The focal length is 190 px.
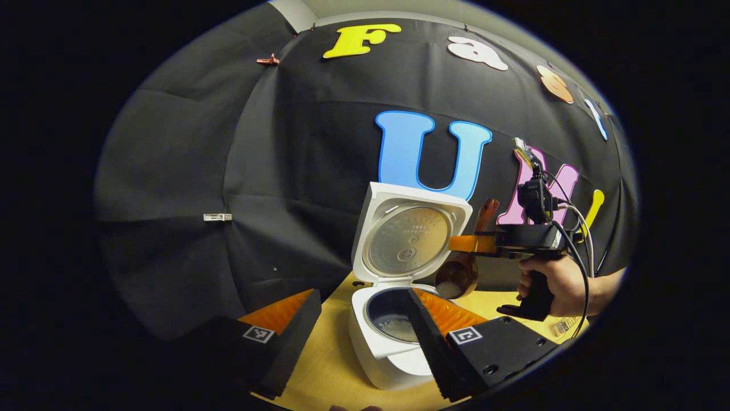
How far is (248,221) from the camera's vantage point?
524 mm

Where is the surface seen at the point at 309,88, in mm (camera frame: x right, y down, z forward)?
(-186, -461, 463)

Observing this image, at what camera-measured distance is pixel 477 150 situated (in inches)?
16.56

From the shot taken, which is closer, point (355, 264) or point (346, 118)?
point (355, 264)

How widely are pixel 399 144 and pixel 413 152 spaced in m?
0.045

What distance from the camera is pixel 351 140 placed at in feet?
1.636

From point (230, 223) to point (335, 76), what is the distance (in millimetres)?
636

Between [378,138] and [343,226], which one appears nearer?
[378,138]

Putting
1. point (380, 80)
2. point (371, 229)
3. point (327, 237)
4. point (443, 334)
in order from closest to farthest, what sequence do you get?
point (443, 334) → point (371, 229) → point (380, 80) → point (327, 237)

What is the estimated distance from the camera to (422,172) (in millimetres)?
483

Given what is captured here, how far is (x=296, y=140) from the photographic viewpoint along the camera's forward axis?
1.745 ft

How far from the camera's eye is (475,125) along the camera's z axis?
397 millimetres

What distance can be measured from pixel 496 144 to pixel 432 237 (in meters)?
0.368

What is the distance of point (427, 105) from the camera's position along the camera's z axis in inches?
16.41

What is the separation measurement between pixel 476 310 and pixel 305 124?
944mm

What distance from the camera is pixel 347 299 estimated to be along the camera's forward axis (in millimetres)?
519

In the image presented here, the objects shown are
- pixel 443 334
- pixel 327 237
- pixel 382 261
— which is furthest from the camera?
pixel 327 237

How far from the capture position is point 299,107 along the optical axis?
489 mm

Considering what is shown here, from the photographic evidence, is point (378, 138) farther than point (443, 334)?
Yes

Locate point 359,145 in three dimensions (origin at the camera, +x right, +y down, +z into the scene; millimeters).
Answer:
(-16, -210, 499)

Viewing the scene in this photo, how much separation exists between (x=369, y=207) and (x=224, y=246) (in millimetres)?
504

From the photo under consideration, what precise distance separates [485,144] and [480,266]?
48.7 centimetres

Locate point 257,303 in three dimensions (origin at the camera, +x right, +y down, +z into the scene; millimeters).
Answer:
(-422, 417, 537)
